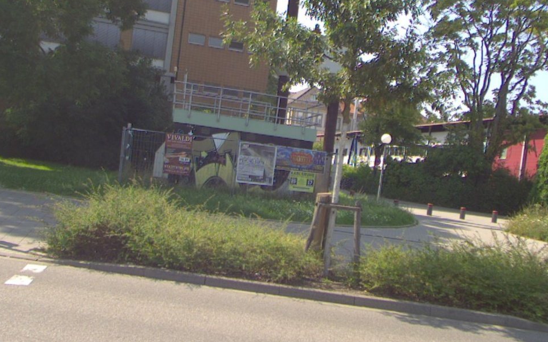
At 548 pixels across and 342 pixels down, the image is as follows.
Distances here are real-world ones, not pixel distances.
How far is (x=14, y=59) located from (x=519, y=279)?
15.7m

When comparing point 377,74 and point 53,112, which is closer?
point 377,74

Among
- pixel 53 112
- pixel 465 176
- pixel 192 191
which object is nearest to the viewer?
pixel 192 191

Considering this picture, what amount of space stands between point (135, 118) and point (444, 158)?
23596 millimetres

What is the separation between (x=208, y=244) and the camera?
781 centimetres

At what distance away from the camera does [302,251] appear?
8.22 metres

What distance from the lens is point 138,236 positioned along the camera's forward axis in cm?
789

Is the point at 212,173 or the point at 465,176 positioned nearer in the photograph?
the point at 212,173

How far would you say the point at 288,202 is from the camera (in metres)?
17.1

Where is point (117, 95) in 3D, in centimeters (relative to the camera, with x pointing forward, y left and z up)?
(2467, 695, 321)

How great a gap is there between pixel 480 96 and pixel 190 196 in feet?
105

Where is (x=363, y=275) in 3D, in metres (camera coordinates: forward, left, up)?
(8.09, -1.27, -1.44)

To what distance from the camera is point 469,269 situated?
316 inches

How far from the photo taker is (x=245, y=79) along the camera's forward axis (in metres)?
46.1

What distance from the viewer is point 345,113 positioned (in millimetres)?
8378

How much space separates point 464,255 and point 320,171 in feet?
31.1

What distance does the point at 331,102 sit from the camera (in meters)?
8.30

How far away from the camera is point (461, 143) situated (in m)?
40.5

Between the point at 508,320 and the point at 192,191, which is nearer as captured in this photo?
the point at 508,320

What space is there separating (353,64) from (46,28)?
43.2 feet

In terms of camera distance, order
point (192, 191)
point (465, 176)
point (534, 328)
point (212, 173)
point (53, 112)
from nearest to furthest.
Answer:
point (534, 328)
point (192, 191)
point (212, 173)
point (53, 112)
point (465, 176)

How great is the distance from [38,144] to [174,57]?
1987 cm

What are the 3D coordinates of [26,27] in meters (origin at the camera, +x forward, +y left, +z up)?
(17.20, 7.65, 4.25)
